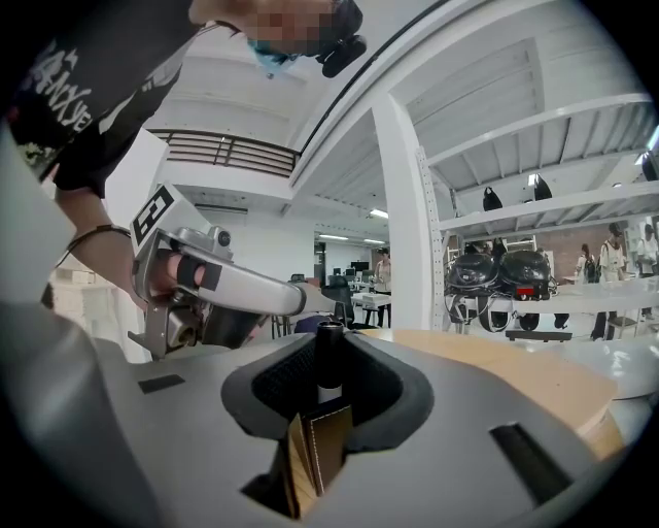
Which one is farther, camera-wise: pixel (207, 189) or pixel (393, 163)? pixel (207, 189)
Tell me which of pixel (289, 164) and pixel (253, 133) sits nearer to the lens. pixel (289, 164)
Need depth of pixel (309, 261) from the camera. 4.70 m
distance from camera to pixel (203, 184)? 2.28 m
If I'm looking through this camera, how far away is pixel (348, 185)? 3.03 m
